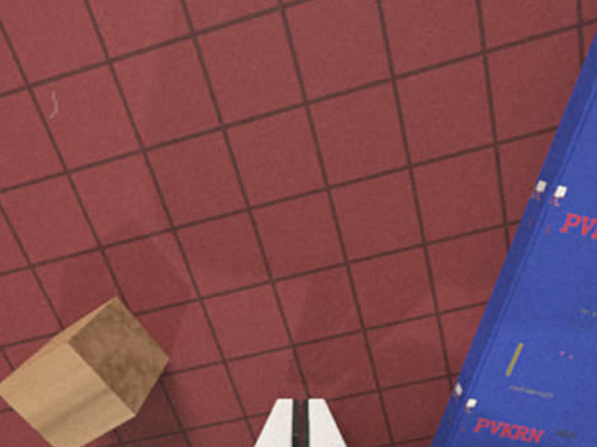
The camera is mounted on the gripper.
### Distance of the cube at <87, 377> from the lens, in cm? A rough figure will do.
Somewhere near 11 centimeters.

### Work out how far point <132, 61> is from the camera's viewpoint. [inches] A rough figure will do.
Its depth is about 4 inches.

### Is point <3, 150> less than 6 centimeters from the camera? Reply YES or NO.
NO.

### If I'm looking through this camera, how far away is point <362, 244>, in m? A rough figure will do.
It's roughly 0.12 meters from the lens.

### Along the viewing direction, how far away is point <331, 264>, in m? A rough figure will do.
I'd say 0.12 meters.

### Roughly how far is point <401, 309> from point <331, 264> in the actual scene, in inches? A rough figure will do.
They're about 1 inch apart.

